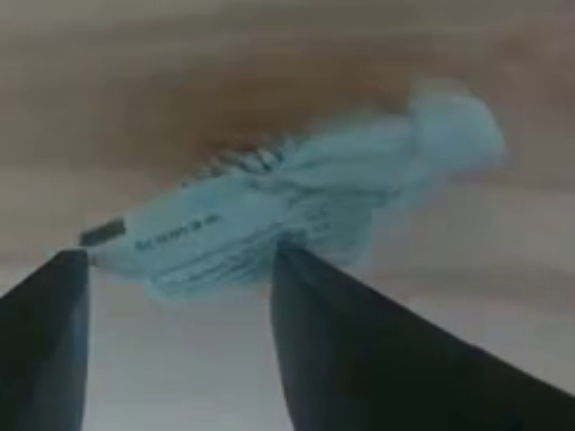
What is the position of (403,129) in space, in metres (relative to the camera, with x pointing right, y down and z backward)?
(0.015, -0.012, -0.113)

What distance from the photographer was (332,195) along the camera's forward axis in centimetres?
11.5

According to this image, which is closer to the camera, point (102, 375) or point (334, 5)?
point (334, 5)

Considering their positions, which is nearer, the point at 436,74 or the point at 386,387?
the point at 386,387

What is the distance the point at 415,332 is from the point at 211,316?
50 millimetres

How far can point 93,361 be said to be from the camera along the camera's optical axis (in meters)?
0.130

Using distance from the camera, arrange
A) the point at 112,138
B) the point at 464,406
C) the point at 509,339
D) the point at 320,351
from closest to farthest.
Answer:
1. the point at 464,406
2. the point at 320,351
3. the point at 112,138
4. the point at 509,339

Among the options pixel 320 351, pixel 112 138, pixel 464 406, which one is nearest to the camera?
pixel 464 406

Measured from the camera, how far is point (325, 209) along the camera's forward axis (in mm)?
116

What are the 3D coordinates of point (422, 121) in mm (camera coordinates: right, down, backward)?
(18, -13, -113)

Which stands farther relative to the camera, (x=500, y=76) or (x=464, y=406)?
(x=500, y=76)

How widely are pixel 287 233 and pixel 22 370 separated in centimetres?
5.7

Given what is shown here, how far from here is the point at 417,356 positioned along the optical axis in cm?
7.8

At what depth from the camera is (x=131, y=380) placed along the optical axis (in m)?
0.132

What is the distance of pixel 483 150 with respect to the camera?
11.6 centimetres

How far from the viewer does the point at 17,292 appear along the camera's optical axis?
0.085 meters

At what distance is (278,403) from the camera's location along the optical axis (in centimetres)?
13.7

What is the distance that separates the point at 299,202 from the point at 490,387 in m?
0.047

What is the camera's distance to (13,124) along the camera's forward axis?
109 millimetres

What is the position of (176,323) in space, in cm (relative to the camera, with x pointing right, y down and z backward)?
(-1.9, 1.8, -12.8)

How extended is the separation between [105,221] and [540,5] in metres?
0.068

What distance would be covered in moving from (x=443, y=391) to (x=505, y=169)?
0.186ft
